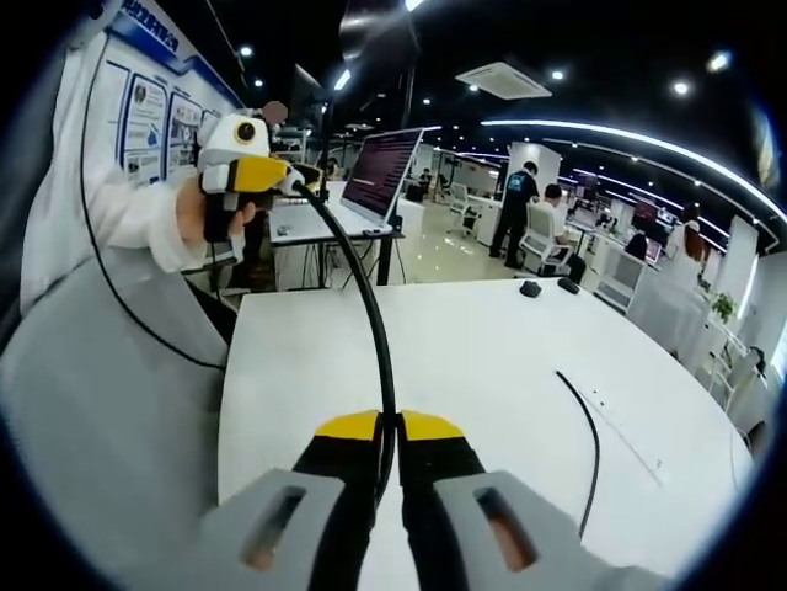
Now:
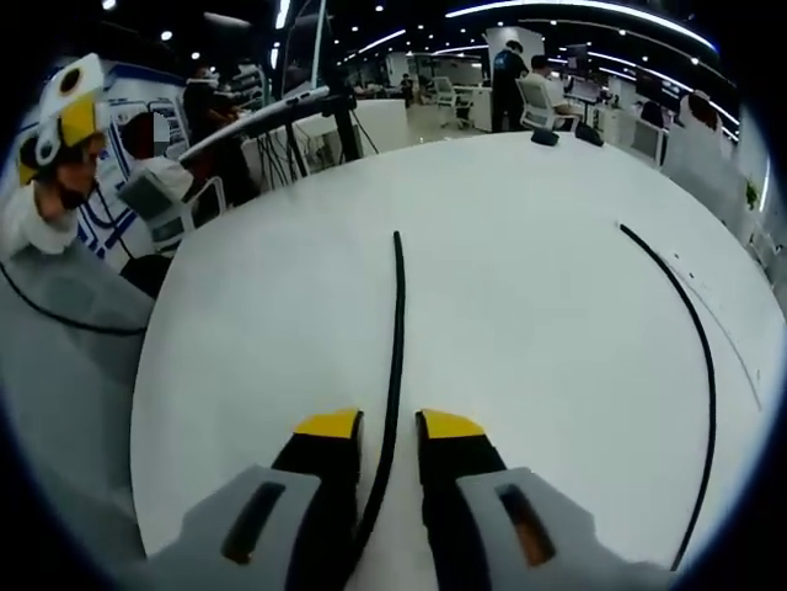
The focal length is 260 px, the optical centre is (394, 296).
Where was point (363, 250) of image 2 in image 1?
[404, 367]
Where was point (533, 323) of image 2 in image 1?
[488, 421]
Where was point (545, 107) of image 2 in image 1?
[547, 236]
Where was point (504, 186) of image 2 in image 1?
[490, 336]
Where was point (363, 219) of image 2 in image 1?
[403, 345]
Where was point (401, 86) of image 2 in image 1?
[420, 180]
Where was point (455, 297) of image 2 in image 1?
[453, 404]
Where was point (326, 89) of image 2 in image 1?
[391, 228]
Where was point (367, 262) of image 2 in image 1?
[407, 376]
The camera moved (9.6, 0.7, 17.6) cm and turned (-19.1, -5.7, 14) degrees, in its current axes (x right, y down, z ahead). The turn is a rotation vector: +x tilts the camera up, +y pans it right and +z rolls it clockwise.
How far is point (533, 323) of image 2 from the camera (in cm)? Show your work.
Same point in image 1: (488, 421)
Lens distortion: too large to triangulate
Estimated depth ≈ 15.8 cm
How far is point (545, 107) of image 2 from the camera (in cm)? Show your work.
Same point in image 1: (547, 236)
Lens distortion: too large to triangulate
Estimated depth ≈ 161.0 cm
